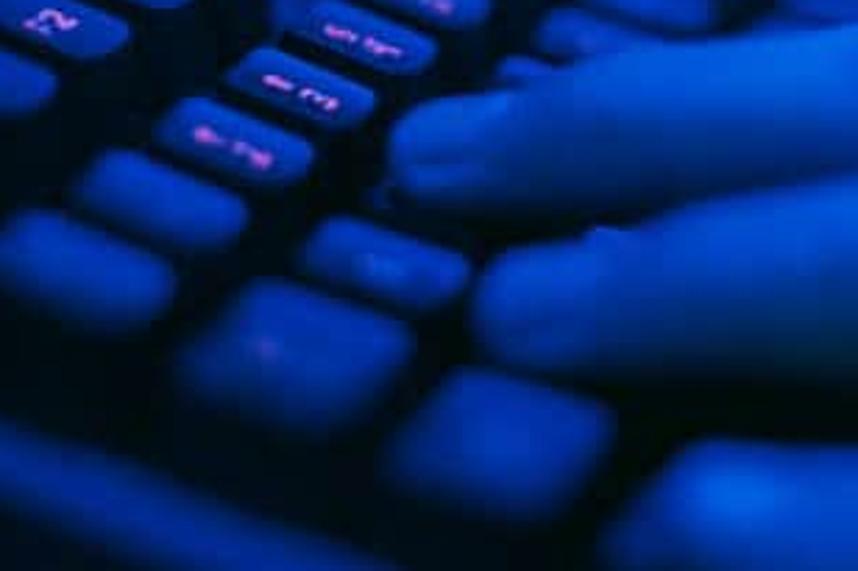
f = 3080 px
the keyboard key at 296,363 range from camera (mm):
239
